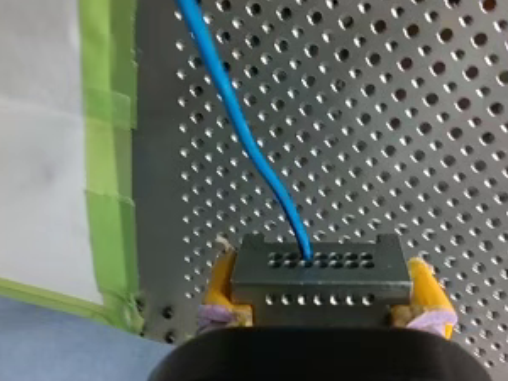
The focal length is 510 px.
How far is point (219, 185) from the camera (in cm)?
38.8
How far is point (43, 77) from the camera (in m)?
0.38
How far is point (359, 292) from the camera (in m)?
0.12
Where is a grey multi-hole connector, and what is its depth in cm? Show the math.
Pixel: (336, 290)
Endpoints: (232, 282), (408, 279)
Apparent size = sqrt((408 - 232)**2 + (282 - 279)**2) = 176 px
Real size ~ 4.2 cm
Depth = focal length * real size / apparent size = 510 * 4.2 / 176 = 12.2 cm
